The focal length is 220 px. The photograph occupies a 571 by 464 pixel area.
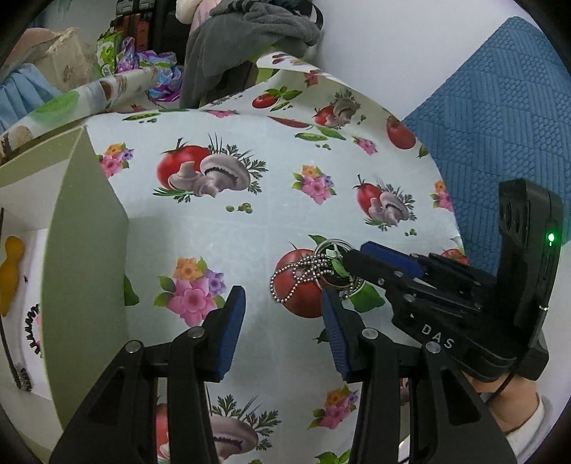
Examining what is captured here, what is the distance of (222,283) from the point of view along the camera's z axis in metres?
0.17

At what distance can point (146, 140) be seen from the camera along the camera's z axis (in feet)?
0.67

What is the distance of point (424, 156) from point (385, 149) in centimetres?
7.8

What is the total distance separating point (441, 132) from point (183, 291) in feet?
1.46

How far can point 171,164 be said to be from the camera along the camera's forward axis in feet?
0.66

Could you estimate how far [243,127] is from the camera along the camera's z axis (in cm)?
25.9

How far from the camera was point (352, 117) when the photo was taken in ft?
1.28

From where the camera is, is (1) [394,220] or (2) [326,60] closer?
(1) [394,220]

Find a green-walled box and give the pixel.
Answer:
[85,228]

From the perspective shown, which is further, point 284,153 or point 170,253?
point 284,153

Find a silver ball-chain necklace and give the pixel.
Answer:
(299, 273)

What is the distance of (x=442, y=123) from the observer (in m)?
0.28

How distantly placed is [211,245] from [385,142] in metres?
0.36

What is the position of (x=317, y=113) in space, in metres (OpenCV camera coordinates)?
(0.074, -0.271, 0.429)

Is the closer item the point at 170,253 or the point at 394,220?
the point at 170,253

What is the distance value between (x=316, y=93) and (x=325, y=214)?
358 mm

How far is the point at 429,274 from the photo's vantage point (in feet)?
0.50

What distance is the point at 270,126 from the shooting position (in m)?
0.28

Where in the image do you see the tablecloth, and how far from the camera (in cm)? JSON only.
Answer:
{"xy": [249, 221], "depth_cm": 20.6}

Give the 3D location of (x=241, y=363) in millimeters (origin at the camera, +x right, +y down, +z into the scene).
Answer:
(-33, 100, 149)

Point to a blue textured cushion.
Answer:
(500,118)
